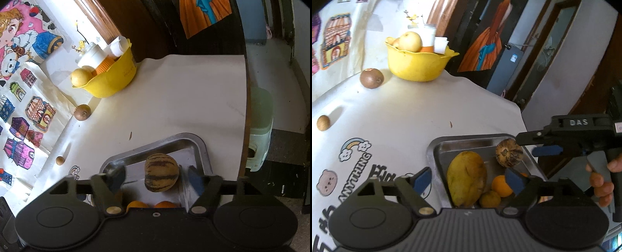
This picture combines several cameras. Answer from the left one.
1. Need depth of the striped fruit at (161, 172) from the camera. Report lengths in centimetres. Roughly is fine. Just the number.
17
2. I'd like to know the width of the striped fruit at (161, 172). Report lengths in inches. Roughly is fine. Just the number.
2
